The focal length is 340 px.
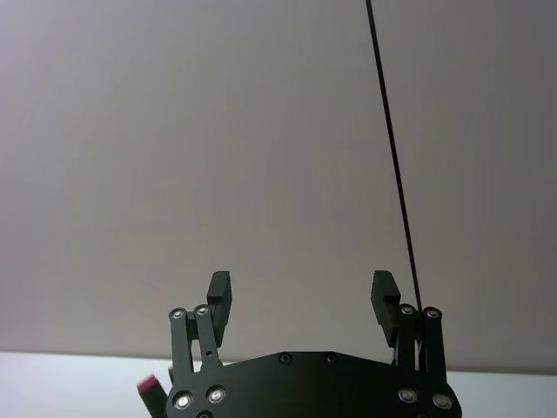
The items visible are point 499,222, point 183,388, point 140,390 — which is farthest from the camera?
point 499,222

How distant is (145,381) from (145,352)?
1.080 ft

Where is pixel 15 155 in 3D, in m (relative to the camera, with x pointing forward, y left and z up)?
(0.491, 0.385, 0.078)

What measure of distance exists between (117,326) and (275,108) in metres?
0.436

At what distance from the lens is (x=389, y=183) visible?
0.334 metres

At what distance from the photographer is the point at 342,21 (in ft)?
0.978

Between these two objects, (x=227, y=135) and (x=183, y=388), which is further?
(x=227, y=135)

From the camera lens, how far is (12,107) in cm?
46.1

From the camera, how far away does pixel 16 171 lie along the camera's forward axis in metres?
0.501

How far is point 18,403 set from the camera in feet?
1.688

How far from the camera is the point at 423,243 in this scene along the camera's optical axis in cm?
34.3

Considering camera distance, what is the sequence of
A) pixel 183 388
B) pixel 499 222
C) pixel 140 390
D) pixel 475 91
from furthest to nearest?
pixel 499 222, pixel 475 91, pixel 140 390, pixel 183 388

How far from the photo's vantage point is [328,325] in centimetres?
41.4

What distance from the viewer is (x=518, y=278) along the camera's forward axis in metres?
0.324

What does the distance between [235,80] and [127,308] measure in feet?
1.260

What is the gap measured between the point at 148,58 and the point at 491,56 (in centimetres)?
33.2

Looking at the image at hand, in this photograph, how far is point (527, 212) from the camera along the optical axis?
302 millimetres

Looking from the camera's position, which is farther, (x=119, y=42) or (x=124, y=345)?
(x=124, y=345)

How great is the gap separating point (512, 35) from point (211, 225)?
34.4cm

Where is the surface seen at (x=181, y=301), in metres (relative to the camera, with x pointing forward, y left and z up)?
(0.481, 0.139, -0.131)

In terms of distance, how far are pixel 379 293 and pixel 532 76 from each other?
0.237 meters

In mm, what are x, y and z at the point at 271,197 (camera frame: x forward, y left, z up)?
(381, 9, 13)

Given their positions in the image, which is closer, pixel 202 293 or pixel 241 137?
pixel 241 137
